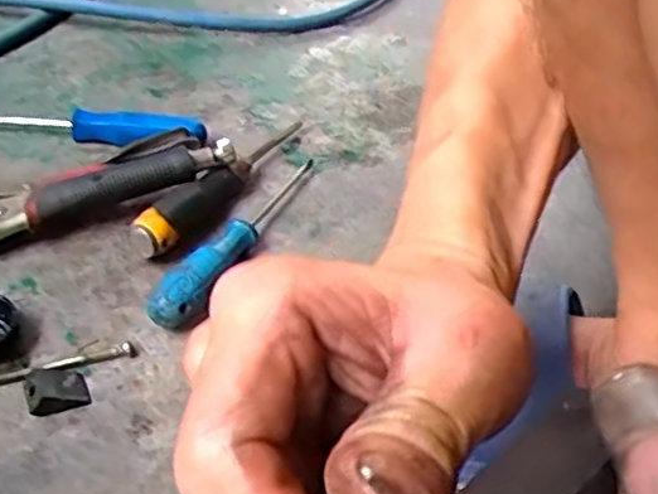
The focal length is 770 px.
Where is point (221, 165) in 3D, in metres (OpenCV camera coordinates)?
(-0.075, -0.057, 0.535)

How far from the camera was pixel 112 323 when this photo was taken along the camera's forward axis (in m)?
0.453

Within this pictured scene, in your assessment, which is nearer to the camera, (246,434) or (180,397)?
(246,434)

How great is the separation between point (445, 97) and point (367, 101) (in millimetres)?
411

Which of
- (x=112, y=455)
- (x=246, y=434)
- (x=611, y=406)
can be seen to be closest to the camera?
(x=611, y=406)

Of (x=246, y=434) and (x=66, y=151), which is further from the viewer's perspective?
(x=66, y=151)

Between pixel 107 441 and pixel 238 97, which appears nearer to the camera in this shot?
pixel 107 441

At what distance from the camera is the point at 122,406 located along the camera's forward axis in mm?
409

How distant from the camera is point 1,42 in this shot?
0.685 meters

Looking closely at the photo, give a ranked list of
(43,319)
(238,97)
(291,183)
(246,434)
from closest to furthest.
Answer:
(246,434)
(43,319)
(291,183)
(238,97)

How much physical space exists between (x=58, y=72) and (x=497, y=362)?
23.44 inches

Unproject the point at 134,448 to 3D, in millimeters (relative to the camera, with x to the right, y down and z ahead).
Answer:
(-100, 103, 391)

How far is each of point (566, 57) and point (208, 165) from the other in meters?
0.332

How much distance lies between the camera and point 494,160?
26.1 centimetres

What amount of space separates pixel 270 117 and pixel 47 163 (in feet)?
0.613

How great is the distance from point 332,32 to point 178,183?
0.338 metres

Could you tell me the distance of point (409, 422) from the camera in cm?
15.7

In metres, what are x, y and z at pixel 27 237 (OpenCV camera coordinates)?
(-0.191, -0.006, 0.481)

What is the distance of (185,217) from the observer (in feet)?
1.632

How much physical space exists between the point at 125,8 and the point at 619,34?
0.632m

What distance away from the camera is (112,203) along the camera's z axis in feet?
1.675

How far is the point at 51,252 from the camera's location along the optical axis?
48.8cm

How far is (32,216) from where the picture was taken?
0.479 meters
